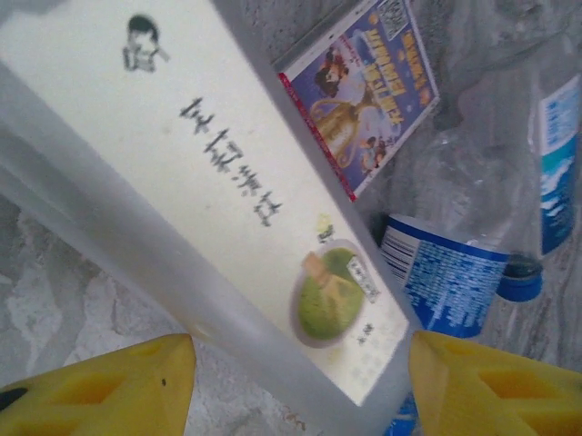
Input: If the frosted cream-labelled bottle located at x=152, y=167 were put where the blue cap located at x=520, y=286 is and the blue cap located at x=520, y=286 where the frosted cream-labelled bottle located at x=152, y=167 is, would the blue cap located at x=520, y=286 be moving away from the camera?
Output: No
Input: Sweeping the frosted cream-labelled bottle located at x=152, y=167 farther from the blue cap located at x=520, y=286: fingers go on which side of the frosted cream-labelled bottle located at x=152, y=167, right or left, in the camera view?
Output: Right
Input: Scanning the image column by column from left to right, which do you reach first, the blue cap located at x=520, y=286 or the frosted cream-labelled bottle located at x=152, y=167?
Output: The frosted cream-labelled bottle
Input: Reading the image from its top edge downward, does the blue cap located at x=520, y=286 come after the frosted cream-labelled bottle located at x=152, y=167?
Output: Yes
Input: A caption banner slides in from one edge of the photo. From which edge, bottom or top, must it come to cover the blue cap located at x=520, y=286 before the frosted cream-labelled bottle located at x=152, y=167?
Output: Bottom
